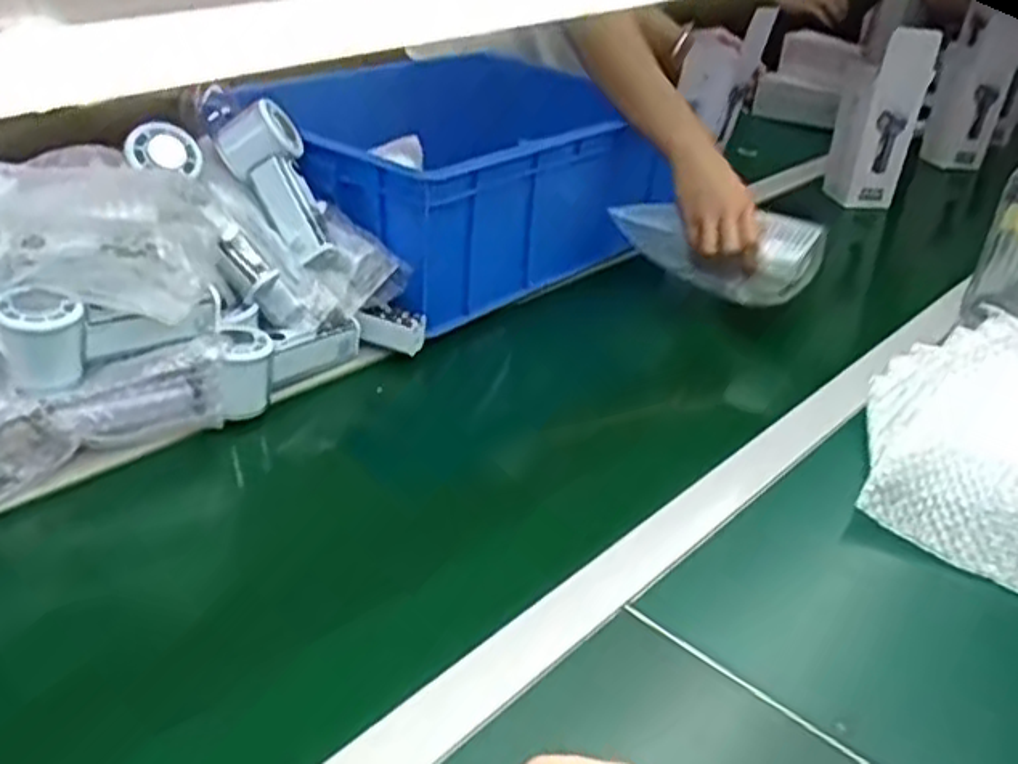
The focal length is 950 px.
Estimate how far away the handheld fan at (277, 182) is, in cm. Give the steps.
Opposite edges: (230, 119), (333, 253)
Actual span ≈ 15.1 cm
Apparent span = √((333 − 230)² + (253 − 119)²) = 169 px
Depth = focal length × actual span / apparent span = 950 × 15.1 / 169 = 84.9 cm
